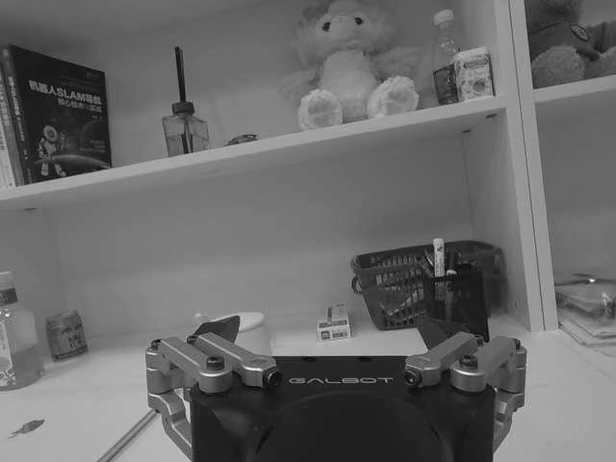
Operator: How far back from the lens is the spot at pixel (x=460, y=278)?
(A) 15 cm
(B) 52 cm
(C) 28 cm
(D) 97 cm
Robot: B
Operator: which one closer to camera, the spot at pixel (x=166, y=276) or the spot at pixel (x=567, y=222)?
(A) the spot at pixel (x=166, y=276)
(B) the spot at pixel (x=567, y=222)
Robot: B
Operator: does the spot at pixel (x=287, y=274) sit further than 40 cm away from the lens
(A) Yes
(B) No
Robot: A
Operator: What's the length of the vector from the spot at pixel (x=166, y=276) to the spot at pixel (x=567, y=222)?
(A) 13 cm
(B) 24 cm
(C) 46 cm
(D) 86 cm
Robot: D
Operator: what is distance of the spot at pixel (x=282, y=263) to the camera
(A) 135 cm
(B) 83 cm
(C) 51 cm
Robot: B
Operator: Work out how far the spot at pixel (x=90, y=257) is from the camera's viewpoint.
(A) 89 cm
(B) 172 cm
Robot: A
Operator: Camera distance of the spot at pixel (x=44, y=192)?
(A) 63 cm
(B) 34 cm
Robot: A
